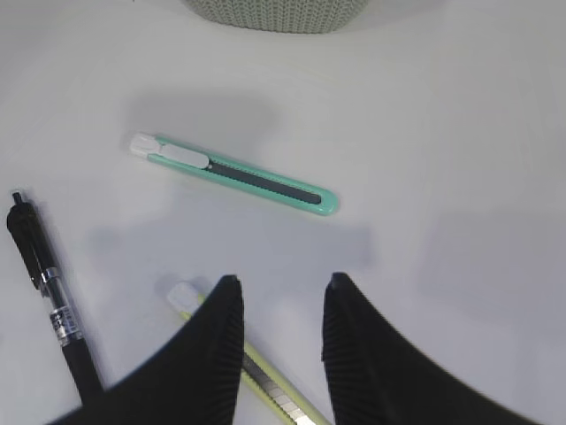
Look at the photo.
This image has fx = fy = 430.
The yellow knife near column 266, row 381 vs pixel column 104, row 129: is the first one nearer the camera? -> Yep
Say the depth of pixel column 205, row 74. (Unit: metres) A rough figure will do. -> About 0.29 m.
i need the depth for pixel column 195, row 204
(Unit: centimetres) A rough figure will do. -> It's roughly 26 cm from the lens.
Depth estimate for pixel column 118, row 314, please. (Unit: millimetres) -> Depth: 244 mm.
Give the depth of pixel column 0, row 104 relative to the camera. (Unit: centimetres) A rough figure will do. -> About 28 cm.
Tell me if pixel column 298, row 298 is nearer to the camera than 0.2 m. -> Nope
